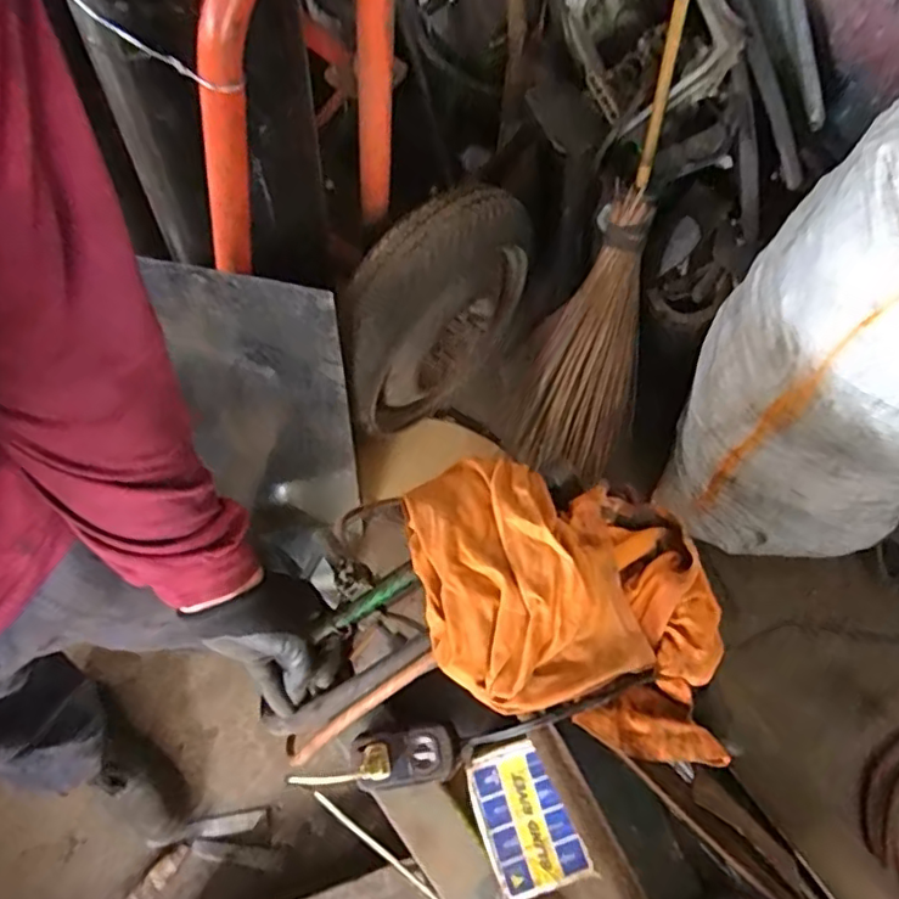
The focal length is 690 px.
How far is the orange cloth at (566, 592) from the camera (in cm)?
60.8
